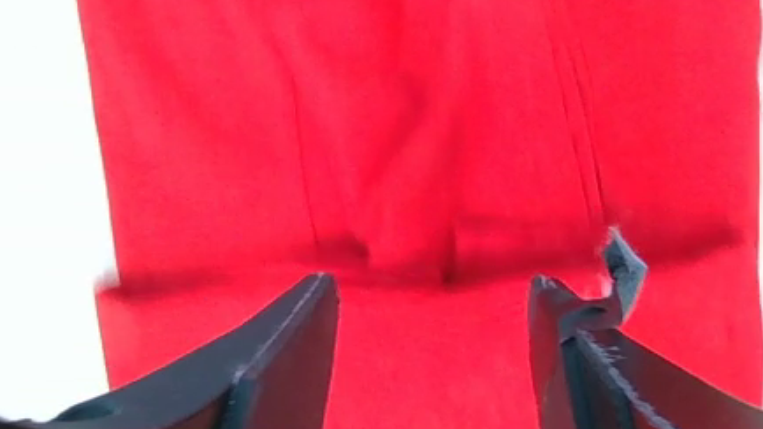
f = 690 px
What side-to-side motion aligns the claw with the red cloth located at (405, 55) in inches? Answer in JSON. Use signs: + is right.
=> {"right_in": -0.4}
Moving forward 2 in along where it's aimed, does the hand stay short of the red cloth located at (405, 55)? Answer in JSON.
=> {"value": true}
